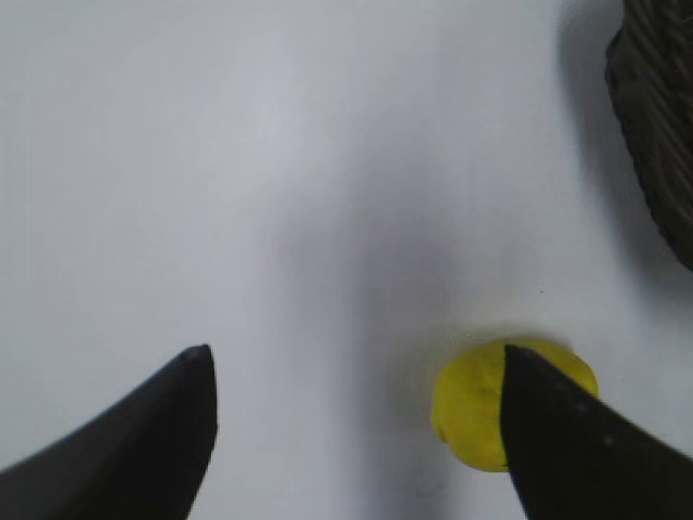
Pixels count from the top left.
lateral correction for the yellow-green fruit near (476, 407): Right
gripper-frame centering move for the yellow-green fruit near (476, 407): 2.3 inches to the right, 3.7 inches down
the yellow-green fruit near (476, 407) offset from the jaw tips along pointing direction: 4.6 inches
